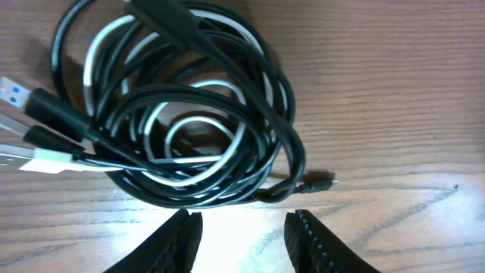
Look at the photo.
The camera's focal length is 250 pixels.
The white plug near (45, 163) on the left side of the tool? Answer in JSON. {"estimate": true}
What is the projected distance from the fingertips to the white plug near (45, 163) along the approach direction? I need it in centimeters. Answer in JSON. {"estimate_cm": 1.6}
